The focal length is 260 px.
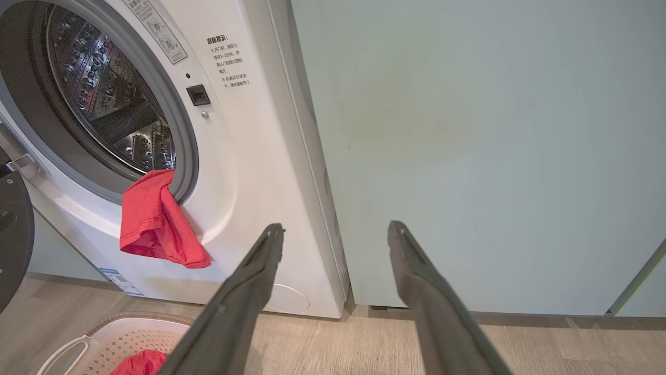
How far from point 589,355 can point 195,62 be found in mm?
749

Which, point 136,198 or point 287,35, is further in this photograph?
point 136,198

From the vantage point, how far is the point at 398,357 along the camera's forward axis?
18.54 inches

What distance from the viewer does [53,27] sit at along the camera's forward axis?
364 mm

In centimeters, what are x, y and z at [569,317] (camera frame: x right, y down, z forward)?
(46.1, 25.4, 47.7)

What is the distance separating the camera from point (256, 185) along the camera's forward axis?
33.9cm

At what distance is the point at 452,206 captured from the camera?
0.313 m

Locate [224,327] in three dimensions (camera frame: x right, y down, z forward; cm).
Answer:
(-2.6, 3.4, 6.0)

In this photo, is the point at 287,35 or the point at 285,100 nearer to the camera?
the point at 287,35

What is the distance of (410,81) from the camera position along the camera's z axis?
0.237 metres

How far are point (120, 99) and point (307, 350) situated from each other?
68.5 centimetres

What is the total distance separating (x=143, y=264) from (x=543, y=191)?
0.717 m

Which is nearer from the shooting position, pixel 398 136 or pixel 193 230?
pixel 398 136

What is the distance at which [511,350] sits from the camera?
451 millimetres

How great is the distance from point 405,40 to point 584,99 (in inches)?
6.72

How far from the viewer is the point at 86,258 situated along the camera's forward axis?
1.974 ft

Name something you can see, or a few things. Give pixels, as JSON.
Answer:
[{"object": "washing machine door", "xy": [9, 241]}]

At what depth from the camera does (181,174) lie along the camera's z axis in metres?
0.379
